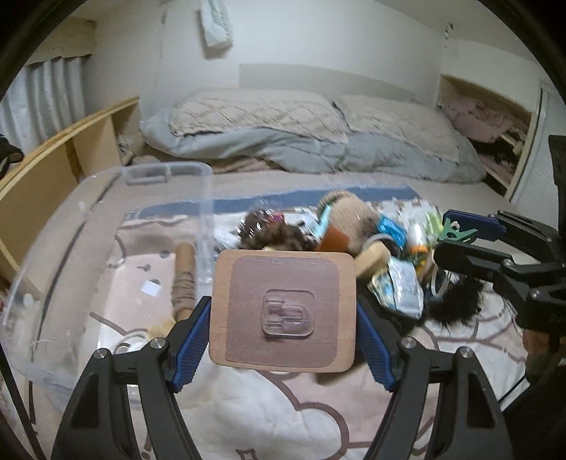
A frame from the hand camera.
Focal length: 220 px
Prompt: I need the actual distance from the spot at pixel (x=392, y=360) to the patterned rug at (x=283, y=418), not the on-screen one. A rough figure will do.
Response: 0.25 meters

Prompt: Estimate how far from the lens the wooden hook block at (x=283, y=311) is. A rough figure will do.
Response: 0.10 meters

Prompt: Of the spot at pixel (x=281, y=234) and the patterned rug at (x=283, y=418), which sits deeper in the scene?
Response: the spot at pixel (x=281, y=234)

